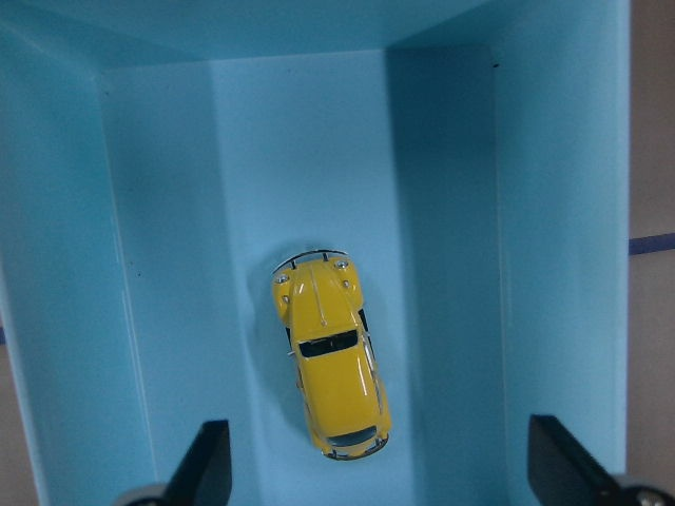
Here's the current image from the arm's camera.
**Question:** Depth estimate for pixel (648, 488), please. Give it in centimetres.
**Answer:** 10.2

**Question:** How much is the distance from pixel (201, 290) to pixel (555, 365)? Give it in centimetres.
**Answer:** 19.2

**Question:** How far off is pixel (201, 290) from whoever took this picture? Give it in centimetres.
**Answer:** 27.6

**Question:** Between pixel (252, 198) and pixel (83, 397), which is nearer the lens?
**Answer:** pixel (83, 397)

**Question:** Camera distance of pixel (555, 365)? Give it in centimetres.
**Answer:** 24.5

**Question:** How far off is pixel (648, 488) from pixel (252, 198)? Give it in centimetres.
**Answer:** 21.8

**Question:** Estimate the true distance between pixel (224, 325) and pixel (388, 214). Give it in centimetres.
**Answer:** 11.3

